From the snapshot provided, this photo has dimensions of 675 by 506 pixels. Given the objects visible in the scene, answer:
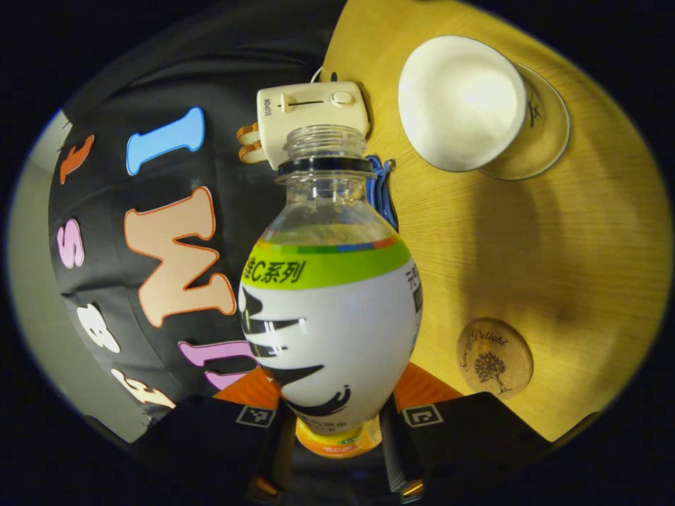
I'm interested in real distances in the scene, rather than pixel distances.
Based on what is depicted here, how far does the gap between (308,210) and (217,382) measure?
964mm

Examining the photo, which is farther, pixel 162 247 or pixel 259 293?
pixel 162 247

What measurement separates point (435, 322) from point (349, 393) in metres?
0.219

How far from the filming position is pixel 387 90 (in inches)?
8.45

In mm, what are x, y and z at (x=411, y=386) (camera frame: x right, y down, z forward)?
(34, 71, 83)

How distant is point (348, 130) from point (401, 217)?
22.8 centimetres

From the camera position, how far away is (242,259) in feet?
1.996

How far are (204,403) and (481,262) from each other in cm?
20.5

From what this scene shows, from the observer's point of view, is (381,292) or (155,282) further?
(155,282)

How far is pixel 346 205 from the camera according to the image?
0.264ft

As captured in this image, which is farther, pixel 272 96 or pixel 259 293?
pixel 272 96

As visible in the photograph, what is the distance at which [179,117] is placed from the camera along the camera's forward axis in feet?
1.475

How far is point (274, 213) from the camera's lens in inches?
23.99

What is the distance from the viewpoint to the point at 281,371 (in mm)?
64

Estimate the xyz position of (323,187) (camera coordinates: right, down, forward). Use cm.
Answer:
(-0.5, -2.7, 7.9)

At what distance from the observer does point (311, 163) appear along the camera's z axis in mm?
75

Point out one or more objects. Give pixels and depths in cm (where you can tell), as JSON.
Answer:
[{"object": "teacup", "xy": [459, 101]}, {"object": "coaster", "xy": [494, 358], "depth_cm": 13.8}, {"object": "water bottle", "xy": [328, 310]}]

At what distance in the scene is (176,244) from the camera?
0.537 m
